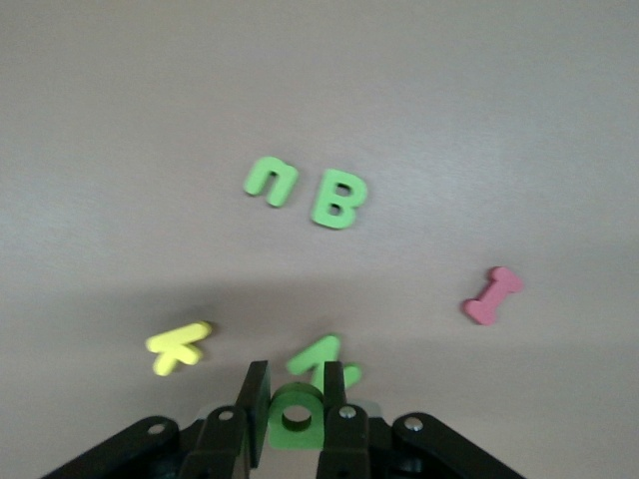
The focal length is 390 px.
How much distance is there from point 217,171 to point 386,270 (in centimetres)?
11.2

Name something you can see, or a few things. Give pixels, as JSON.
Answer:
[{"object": "green letter", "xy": [296, 418]}]

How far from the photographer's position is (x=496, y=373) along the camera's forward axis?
0.214 metres

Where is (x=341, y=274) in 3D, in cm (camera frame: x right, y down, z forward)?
(1.1, 1.9, 21.7)

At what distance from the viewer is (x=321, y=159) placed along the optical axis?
21.8 centimetres

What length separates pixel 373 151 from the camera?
21.8 centimetres

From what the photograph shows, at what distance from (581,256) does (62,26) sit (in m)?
0.325

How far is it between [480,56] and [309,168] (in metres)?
0.116

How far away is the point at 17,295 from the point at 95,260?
0.166 feet

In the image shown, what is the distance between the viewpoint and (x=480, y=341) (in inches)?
8.45

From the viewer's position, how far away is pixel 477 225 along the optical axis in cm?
21.5

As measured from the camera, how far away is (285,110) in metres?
0.219

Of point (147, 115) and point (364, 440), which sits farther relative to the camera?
point (147, 115)

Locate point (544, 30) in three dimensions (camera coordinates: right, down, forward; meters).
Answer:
(0.125, -0.119, 0.215)

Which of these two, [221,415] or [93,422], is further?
[93,422]

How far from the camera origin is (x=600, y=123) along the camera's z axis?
21.4cm

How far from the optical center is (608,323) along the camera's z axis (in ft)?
0.697
